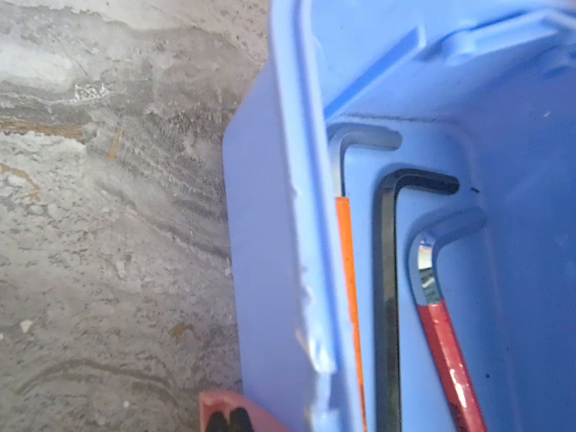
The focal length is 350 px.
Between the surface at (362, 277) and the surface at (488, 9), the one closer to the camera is the surface at (488, 9).
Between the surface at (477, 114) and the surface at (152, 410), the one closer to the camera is the surface at (152, 410).
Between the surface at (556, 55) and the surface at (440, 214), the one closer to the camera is the surface at (556, 55).
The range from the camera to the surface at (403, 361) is 6.6 inches.
